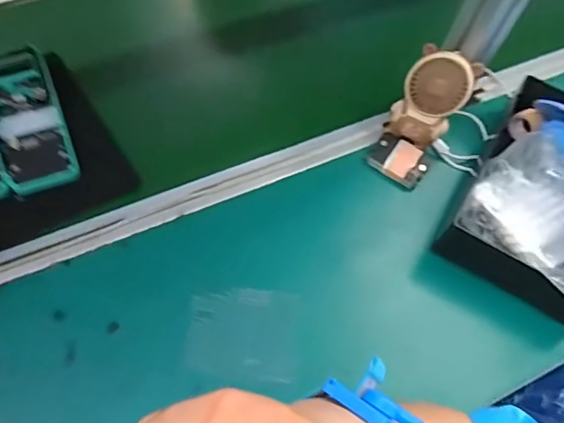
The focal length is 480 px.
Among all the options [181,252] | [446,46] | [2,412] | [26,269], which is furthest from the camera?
[446,46]

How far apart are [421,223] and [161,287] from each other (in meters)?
0.310

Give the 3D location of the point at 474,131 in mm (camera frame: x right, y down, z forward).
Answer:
(235, -97, 634)

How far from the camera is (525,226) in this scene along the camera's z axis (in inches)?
20.96

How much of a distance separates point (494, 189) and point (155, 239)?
0.360 metres

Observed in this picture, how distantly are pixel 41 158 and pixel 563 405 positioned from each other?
27.83 inches

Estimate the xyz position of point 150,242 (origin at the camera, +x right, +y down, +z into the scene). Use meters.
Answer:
(-0.141, 0.034, 0.502)

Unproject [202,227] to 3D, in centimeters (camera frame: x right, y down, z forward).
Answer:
(-9.0, 1.8, 53.4)

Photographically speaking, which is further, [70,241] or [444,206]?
[444,206]

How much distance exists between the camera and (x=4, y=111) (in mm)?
545

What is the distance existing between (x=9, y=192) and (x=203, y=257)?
223mm

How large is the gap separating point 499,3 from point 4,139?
53.9cm

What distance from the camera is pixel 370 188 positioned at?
59.0 cm

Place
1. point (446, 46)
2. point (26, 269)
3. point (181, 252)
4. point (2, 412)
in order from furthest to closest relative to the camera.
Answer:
point (446, 46)
point (181, 252)
point (26, 269)
point (2, 412)

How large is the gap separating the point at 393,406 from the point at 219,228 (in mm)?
350

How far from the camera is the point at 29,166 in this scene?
19.99 inches

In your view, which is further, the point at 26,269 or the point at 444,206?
the point at 444,206

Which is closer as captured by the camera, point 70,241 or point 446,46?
point 70,241

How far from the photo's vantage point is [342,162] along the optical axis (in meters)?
0.590

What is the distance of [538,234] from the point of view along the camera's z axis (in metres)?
0.534

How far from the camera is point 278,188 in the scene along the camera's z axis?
57.2 centimetres

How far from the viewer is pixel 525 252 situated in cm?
52.8

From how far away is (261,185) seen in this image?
56.6 cm
